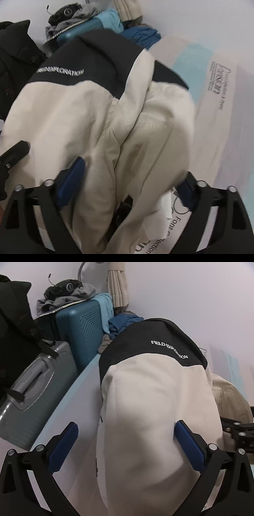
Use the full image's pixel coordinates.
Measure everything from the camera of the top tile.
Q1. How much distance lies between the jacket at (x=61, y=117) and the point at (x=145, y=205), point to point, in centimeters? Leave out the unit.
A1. 10.4

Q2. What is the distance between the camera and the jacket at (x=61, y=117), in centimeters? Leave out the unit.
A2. 10.0

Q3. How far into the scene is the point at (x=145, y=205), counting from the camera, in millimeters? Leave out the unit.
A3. 77

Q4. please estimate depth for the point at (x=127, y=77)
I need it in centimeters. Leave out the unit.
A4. 14.1

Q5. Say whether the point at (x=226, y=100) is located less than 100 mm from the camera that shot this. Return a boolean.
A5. False

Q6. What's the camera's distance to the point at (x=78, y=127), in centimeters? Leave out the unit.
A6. 10.2

